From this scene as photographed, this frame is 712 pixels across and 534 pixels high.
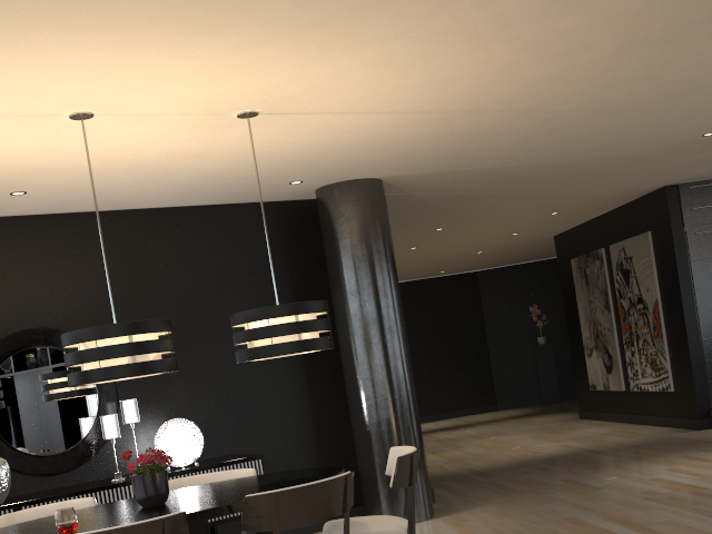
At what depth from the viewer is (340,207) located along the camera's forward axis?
25.5 feet

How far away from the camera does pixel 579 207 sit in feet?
38.6

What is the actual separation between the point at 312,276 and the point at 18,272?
235cm

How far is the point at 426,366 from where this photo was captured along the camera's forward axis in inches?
737

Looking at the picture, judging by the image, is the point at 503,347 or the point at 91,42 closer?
the point at 91,42

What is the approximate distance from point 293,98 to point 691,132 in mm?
4122

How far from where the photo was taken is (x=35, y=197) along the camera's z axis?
21.8ft

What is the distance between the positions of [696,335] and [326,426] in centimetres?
492

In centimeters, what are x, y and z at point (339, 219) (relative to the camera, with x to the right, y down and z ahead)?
(-13, -36, 778)

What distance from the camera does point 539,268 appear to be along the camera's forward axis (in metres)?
18.9

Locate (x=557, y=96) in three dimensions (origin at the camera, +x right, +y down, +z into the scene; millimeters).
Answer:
(1231, -1029, 6153)

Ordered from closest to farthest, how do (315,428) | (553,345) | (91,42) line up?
(91,42) → (315,428) → (553,345)

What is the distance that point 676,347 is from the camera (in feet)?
36.4

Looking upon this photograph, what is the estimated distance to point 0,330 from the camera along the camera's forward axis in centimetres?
693

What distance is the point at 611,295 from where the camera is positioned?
12.8 meters

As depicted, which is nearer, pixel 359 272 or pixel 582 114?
pixel 582 114

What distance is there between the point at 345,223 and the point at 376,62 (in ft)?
9.61

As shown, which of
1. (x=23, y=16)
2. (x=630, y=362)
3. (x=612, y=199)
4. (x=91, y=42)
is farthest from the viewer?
(x=630, y=362)

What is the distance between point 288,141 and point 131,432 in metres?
2.57

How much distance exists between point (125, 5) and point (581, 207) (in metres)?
8.78

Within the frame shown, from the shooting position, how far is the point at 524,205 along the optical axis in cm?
1081

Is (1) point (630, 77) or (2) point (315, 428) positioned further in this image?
(2) point (315, 428)

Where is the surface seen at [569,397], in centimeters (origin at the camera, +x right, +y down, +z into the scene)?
(408, 249, 1860)
